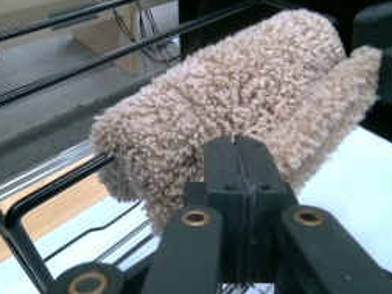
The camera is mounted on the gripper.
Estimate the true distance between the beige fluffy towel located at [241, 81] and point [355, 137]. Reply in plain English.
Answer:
About 0.471 metres.
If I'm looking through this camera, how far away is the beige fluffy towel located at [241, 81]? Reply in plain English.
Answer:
Estimated at 0.135 metres.
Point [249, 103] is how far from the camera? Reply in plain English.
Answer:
0.135 metres.
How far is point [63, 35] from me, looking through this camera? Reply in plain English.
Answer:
Depth: 2.040 metres.
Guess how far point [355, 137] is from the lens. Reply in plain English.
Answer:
0.541 metres or so.
